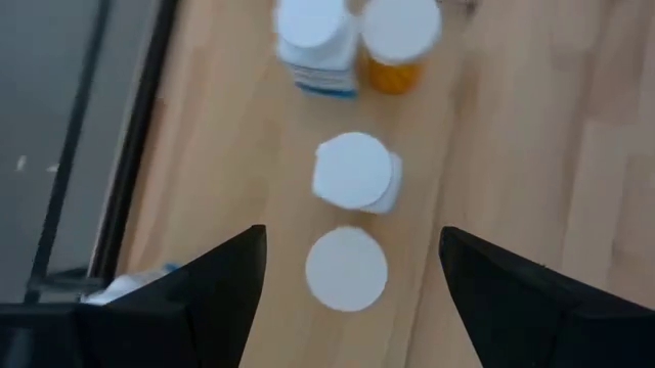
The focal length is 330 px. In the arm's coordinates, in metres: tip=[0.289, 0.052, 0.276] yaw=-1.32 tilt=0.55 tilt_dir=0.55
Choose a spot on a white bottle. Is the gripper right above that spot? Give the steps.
White bottle: pixel (317, 29)
Where the gripper would land: (372, 244)
Gap right in the image ≈ -0.025 m
Gap up in the image ≈ 0.113 m
Image right, in the arm's axes = (cos(yaw), sin(yaw)) = (cos(-1.32), sin(-1.32)) = (0.248, -0.969)
Image up, in the arm's axes = (-sin(yaw), cos(yaw)) = (0.969, 0.248)
Move = gap right * image right + gap up * image up = -0.025 * (0.248, -0.969) + 0.113 * (0.969, 0.248) = (0.103, 0.052) m
Target = tip + move = (0.289, 0.052) + (0.103, 0.052) = (0.392, 0.104) m
Length of the move = sqrt(0.103^2 + 0.052^2) = 0.115 m
Lined up (within 0.02 m)? 0.115 >= 0.02, so no
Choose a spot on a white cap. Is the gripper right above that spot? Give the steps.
White cap: pixel (401, 24)
Where the gripper would land: (372, 244)
Gap right in the image ≈ 0.020 m
Gap up in the image ≈ 0.123 m
Image right, in the arm's axes = (cos(yaw), sin(yaw)) = (cos(-1.32), sin(-1.32)) = (0.248, -0.969)
Image up, in the arm's axes = (-sin(yaw), cos(yaw)) = (0.969, 0.248)
Move = gap right * image right + gap up * image up = 0.020 * (0.248, -0.969) + 0.123 * (0.969, 0.248) = (0.124, 0.011) m
Target = tip + move = (0.289, 0.052) + (0.124, 0.011) = (0.413, 0.063) m
Length of the move = sqrt(0.124^2 + 0.011^2) = 0.124 m
Lined up (within 0.02 m)? 0.124 >= 0.02, so no
